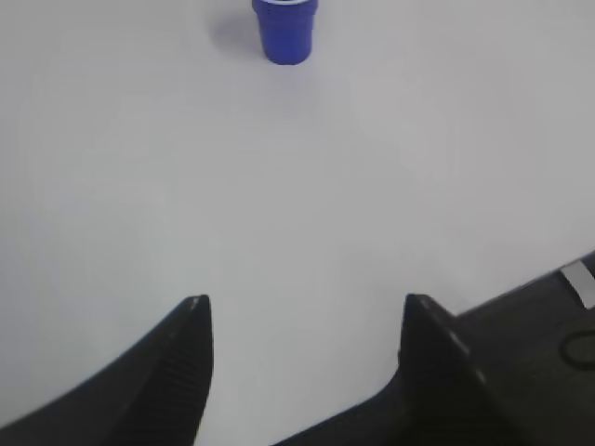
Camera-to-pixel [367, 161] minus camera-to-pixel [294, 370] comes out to 0.081 m.
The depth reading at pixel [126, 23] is 0.489 m.
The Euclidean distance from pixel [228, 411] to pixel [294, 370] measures 0.052 m.
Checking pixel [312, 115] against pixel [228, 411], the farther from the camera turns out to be pixel [312, 115].
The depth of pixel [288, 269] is 0.362 m.
